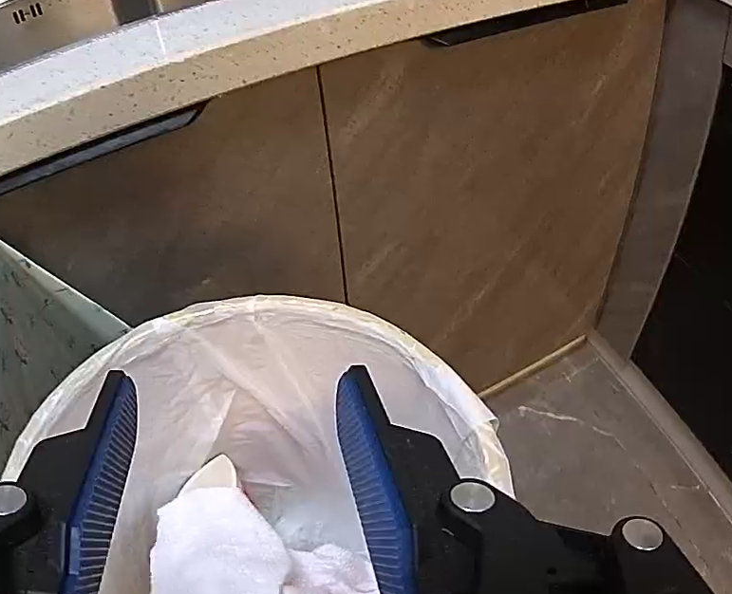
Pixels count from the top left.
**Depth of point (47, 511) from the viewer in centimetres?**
Roughly 7.5 centimetres.

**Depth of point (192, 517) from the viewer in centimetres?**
Roughly 36.0 centimetres.

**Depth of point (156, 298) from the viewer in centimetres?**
Roughly 54.3 centimetres.

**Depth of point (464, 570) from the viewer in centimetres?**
Roughly 7.6 centimetres.

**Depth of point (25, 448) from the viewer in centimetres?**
Roughly 26.3 centimetres.

